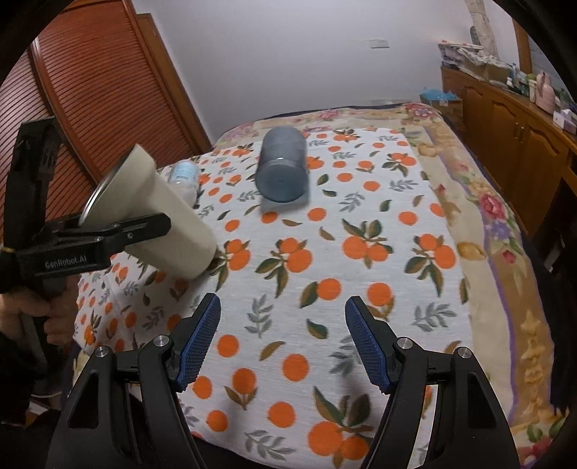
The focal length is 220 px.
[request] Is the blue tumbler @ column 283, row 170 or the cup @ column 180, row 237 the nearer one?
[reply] The cup.
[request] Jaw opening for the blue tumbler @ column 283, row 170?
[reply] 5.8 cm.
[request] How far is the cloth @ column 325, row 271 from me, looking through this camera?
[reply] 19.4 cm.
